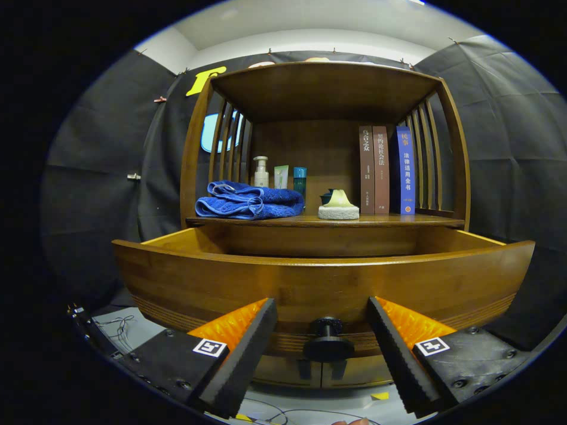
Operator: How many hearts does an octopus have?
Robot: Three hearts
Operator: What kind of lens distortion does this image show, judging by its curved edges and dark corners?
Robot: Fisheye distortion
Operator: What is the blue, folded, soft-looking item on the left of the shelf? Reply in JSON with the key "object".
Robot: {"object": "towel"}
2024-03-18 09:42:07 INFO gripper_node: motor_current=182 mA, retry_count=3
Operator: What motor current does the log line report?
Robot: The log line reports a motor current of 182 mA.
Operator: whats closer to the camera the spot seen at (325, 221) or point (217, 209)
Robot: The spot seen at (325, 221).
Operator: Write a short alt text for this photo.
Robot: A robot gripper faces a wooden cabinet with an open drawer and a shelf of books and toiletries.
